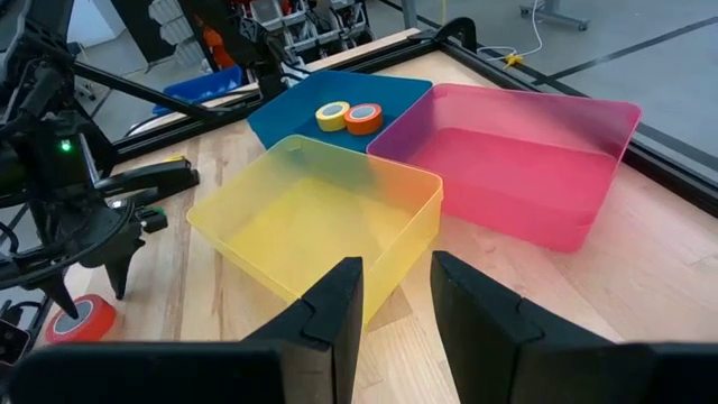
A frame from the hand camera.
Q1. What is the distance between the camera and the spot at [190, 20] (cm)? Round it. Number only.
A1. 236

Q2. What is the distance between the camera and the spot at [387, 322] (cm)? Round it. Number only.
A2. 34

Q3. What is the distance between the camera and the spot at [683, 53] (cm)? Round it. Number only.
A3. 216

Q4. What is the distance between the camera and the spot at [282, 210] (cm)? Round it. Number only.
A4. 50

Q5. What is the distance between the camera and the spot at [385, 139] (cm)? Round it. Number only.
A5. 46

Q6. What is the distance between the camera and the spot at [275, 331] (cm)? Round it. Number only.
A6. 6

